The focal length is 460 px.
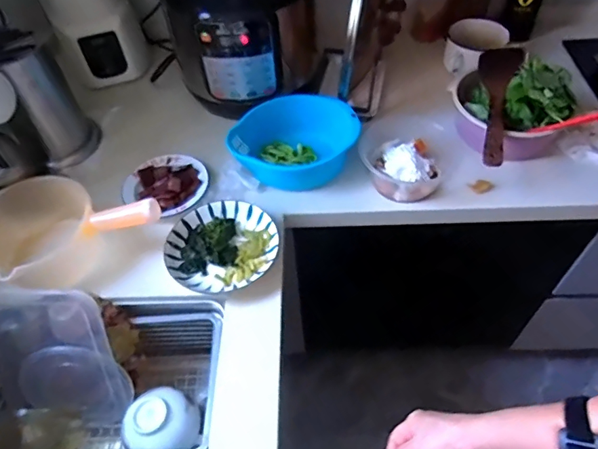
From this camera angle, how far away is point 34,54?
2.652 ft

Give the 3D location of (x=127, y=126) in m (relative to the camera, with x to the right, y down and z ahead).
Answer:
(-0.377, -0.215, 1.011)

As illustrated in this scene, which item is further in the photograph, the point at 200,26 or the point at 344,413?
the point at 344,413

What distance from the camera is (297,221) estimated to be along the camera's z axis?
838mm

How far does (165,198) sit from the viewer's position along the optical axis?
0.830 metres

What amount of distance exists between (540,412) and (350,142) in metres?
0.550

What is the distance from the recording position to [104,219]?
0.706m

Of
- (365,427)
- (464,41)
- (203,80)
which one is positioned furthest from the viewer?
(365,427)

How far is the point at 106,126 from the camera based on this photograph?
3.320ft

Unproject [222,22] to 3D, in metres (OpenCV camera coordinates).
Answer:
(-0.132, -0.349, 0.796)

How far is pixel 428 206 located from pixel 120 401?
24.06 inches

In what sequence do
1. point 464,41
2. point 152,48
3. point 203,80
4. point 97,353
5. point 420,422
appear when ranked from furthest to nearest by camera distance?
point 152,48
point 464,41
point 203,80
point 97,353
point 420,422

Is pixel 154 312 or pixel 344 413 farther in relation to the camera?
pixel 344 413

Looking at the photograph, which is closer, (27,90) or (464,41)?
(27,90)

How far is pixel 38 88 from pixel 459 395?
1.392m

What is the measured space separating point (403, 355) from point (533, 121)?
0.882 m

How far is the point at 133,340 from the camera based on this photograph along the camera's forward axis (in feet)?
2.448

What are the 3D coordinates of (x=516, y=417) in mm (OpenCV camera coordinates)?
(205, 182, 434)

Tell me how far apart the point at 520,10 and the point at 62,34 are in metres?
1.049

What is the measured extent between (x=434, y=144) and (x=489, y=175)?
0.115m

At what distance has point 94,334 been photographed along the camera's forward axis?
68.0 cm

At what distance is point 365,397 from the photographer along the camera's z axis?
1453 millimetres

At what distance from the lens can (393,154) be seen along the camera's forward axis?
83.2cm
